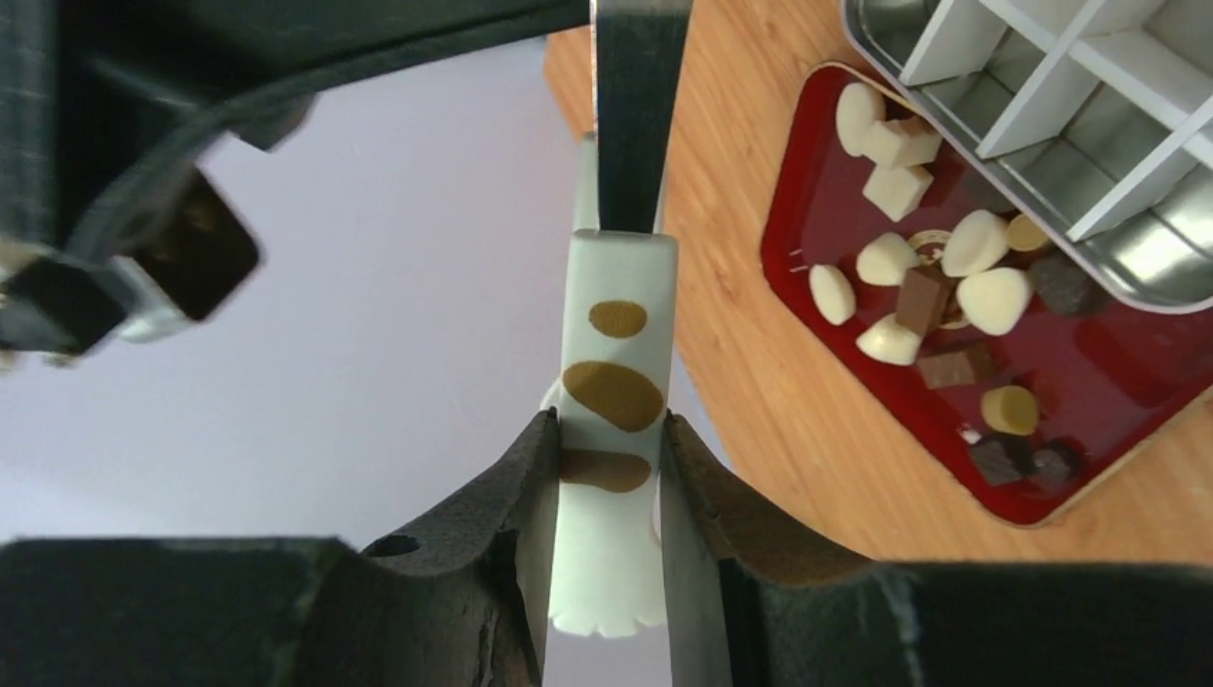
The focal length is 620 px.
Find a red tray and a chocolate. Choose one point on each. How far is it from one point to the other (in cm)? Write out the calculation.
Red tray: pixel (1130, 387), depth ~ 26.4 cm
Chocolate: pixel (930, 286), depth ~ 32.1 cm
Offset across the image ~ 7.6 cm
Depth offset = 32.1 - 26.4 = 5.7 cm
Distance = sqrt(offset across the image**2 + depth offset**2) = sqrt(7.6**2 + 5.7**2) = 9.5 cm
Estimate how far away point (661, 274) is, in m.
0.12
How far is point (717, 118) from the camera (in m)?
0.47
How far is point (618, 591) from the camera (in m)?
0.15
